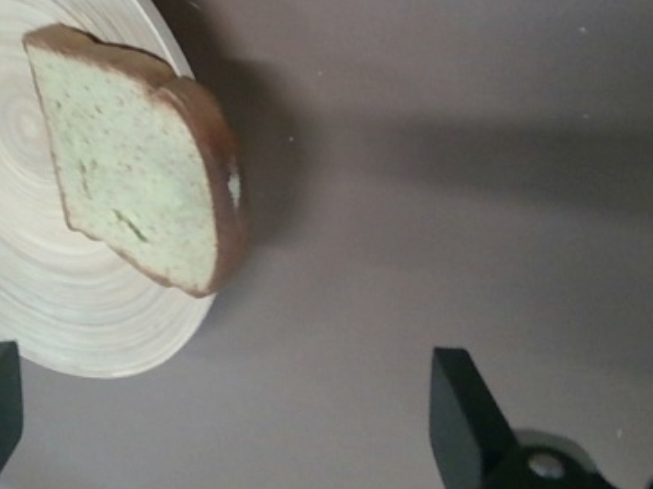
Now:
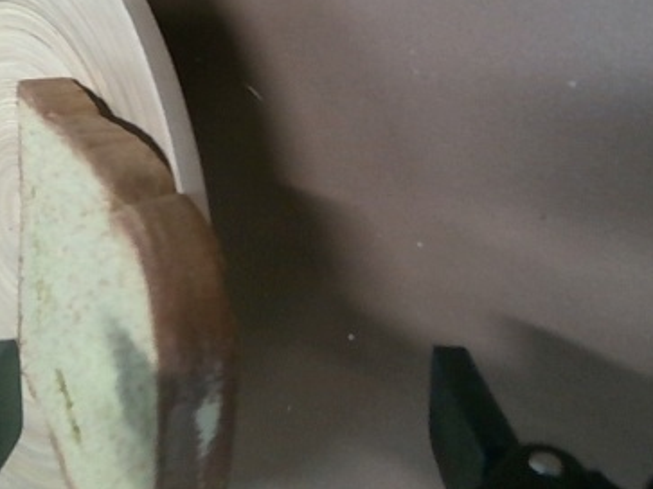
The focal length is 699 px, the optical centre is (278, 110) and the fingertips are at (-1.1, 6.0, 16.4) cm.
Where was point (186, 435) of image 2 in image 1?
[226, 197]
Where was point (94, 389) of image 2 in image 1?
[154, 202]
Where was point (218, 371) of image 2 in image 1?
[234, 161]
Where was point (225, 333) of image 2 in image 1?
[232, 141]
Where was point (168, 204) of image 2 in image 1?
[180, 82]
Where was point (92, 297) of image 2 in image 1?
[141, 150]
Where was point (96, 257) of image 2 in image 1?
[140, 125]
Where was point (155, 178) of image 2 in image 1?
[163, 71]
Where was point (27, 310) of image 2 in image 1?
[70, 186]
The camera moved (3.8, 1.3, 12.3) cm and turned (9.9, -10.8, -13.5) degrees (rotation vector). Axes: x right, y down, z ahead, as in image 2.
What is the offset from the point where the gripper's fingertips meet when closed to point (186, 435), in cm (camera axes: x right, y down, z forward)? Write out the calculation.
Same point in image 1: (226, 197)
Lens distortion: small
Without the rotation = (226, 197) rotated by (-9.9, 10.8, 13.5) degrees = (323, 323)
Shift in x = 323 - 186 = 137 px
Pixels from centre = 323 - 278 = 45 px
Depth = (focal length * move right - pixels from centre * move ahead) / shift = (699 * 3.8 - 45 * 12.3) / 137 = (2656.2 - 553.5) / 137 = 2102.7 / 137 = 15.3 cm
Right of the camera = (x - centre x) * depth / focal length = (186 - 278) * 15.3 / 699 = -2.0 cm
Down from the camera = (y - centre y) * depth / focal length = (435 - 110) * 15.3 / 699 = 7.1 cm
From the fingertips = (right, down, depth) - fingertips = (-2.0, 7.1, 15.3) - (-1.1, 6.0, 16.4) = (-0.9, 1.1, -1.1) cm
Is that point where the fingertips would close? maybe
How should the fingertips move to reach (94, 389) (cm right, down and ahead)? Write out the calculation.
Same point in image 1: (154, 202)
Lens distortion: small
Without the rotation = (154, 202) rotated by (-9.9, 10.8, 13.5) degrees = (251, 308)
Shift in x = 251 - 94 = 157 px
Pixels from centre = 251 - 278 = -27 px
Depth = (focal length * move right - pixels from centre * move ahead) / shift = (699 * 3.8 - (-27) * 12.3) / 157 = (2656.2 - (-332.1)) / 157 = 2988.3 / 157 = 19.0 cm
Right of the camera = (x - centre x) * depth / focal length = (94 - 278) * 19.0 / 699 = -5.0 cm
Down from the camera = (y - centre y) * depth / focal length = (389 - 110) * 19.0 / 699 = 7.6 cm
From the fingertips = (right, down, depth) - fingertips = (-5.0, 7.6, 19.0) - (-1.1, 6.0, 16.4) = (-3.9, 1.6, 2.6) cm
Is that point where the fingertips would close? no
